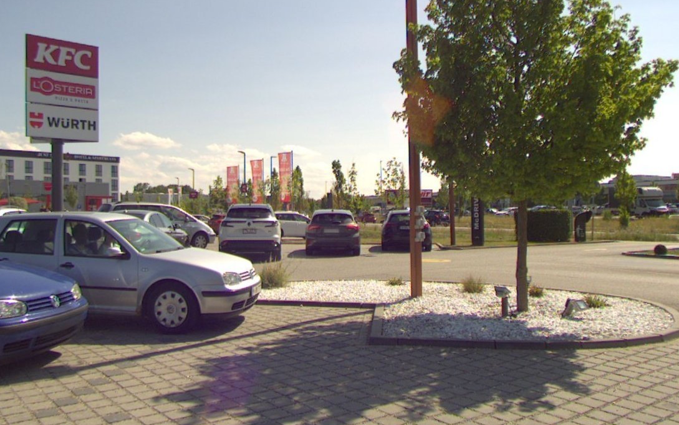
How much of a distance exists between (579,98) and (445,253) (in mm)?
13934

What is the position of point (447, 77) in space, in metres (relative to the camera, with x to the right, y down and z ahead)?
(1.32, -1.61, 7.81)

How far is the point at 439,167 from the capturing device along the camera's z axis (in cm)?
834

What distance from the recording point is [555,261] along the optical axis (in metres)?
17.2

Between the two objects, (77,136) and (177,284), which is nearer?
(177,284)

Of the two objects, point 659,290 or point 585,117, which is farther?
point 659,290

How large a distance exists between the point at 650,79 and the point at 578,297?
123 inches

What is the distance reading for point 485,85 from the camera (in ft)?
25.7

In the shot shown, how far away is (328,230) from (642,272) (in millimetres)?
8769

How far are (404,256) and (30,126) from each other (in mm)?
55775

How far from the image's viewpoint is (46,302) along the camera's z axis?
5.60 m

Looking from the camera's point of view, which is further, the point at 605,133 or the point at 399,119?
the point at 399,119

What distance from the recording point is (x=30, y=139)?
67.1 metres

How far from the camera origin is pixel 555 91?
295 inches

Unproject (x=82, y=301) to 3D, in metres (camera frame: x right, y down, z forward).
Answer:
(-2.60, 0.87, 6.05)

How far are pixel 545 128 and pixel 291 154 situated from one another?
44061 millimetres

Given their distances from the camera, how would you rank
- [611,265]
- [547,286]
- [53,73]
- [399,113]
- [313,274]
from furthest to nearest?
[53,73], [611,265], [313,274], [547,286], [399,113]

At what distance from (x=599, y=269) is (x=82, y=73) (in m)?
63.5

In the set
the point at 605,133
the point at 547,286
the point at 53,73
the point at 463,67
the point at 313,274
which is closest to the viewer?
the point at 605,133

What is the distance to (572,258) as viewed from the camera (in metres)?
18.7

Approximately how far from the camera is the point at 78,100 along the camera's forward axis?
215ft

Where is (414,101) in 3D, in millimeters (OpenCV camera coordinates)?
(1045, -1517, 8928)

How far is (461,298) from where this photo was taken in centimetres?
943
